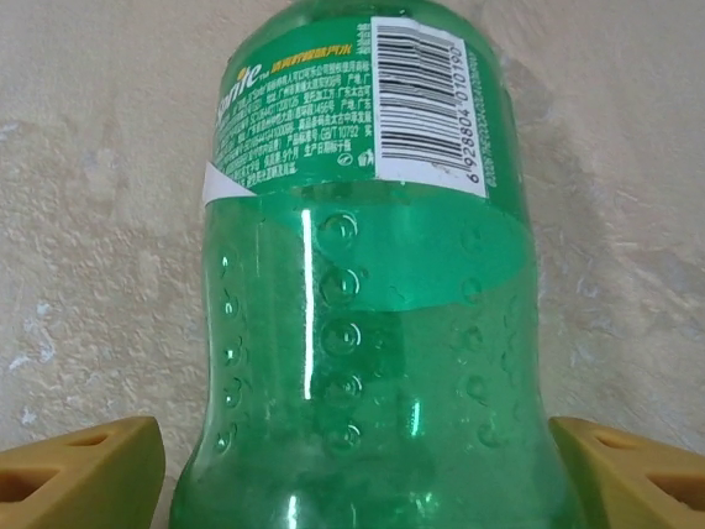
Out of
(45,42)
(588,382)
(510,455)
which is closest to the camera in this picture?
(510,455)

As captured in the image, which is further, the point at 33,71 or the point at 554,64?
the point at 554,64

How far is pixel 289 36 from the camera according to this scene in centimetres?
7.9

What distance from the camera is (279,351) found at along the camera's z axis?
0.068 m

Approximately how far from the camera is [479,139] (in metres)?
0.073

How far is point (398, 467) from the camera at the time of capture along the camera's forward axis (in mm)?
61

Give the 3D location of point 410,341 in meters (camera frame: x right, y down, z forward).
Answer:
(0.008, 0.010, 0.064)

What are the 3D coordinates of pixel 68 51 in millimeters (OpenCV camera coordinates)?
(-86, -65, 145)

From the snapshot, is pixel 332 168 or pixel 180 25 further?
pixel 180 25

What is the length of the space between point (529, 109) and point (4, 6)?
16.7cm

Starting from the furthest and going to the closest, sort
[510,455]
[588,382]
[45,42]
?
[45,42], [588,382], [510,455]

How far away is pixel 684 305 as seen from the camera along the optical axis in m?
0.133

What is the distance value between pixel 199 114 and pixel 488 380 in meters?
0.115

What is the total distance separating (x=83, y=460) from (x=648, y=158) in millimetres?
167

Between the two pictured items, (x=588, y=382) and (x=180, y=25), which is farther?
(x=180, y=25)

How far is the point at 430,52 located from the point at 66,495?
0.082 m

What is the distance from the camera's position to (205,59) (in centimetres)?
14.9

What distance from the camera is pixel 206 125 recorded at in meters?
0.140

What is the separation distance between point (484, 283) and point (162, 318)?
82 millimetres

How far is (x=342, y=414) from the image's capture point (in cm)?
6.3

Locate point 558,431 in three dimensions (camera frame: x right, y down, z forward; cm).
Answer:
(3.6, 2.9, 8.6)

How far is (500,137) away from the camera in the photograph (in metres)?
0.077

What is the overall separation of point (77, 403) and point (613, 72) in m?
0.187
